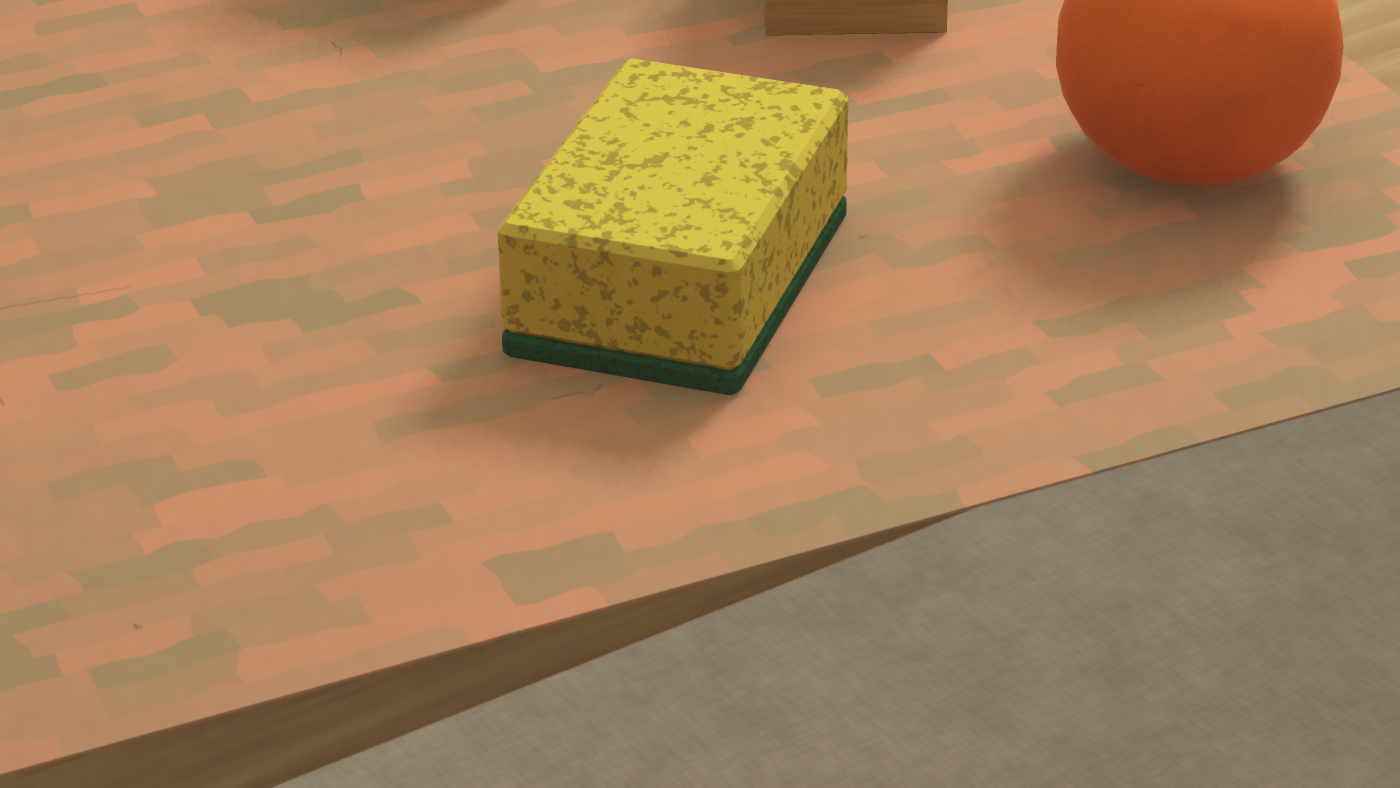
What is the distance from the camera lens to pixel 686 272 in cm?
81.1

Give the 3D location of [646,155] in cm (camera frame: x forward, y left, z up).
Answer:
(84.8, 1.2, 5.5)

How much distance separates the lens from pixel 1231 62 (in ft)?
2.83

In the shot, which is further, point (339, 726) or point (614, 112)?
point (614, 112)

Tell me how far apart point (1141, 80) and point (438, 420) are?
18.7 centimetres

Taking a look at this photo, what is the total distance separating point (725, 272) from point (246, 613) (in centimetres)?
13.2

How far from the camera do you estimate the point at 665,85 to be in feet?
2.88

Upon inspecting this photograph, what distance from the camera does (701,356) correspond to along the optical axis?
0.82m

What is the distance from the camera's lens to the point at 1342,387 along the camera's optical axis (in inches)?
32.57

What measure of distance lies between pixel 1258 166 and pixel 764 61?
0.14 m

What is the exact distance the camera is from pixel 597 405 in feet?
2.70

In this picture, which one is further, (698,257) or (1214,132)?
(1214,132)

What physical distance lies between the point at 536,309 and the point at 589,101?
0.418 ft

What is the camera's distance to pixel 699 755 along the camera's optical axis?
2.05 m

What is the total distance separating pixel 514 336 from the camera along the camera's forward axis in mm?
836

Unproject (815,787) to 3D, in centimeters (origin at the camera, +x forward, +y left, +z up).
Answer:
(202.9, -6.3, -21.6)

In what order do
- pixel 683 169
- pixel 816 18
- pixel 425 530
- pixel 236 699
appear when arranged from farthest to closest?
pixel 816 18 > pixel 683 169 > pixel 425 530 > pixel 236 699
